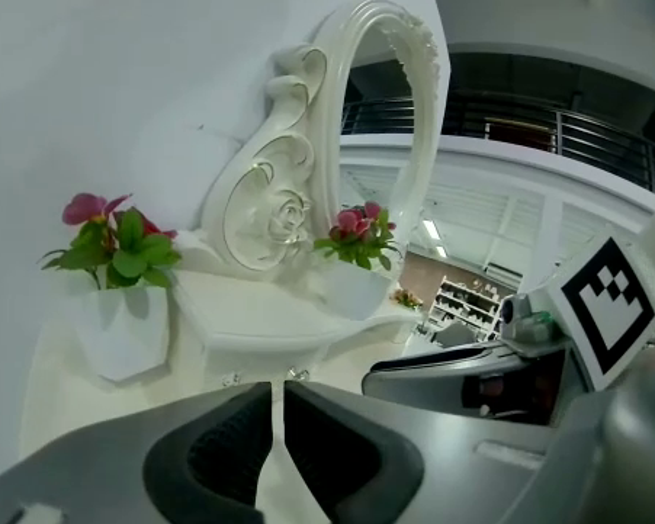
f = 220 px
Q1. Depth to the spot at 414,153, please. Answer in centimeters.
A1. Looks like 66.1 centimeters.

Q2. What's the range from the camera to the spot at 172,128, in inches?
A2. 6.6 inches.

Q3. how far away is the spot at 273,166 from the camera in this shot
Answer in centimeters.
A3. 24.6 centimeters.

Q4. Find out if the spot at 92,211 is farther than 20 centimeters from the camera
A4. No.

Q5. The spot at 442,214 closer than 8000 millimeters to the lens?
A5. Yes.

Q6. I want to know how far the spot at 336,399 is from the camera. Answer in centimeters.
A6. Roughly 8.0 centimeters from the viewpoint.

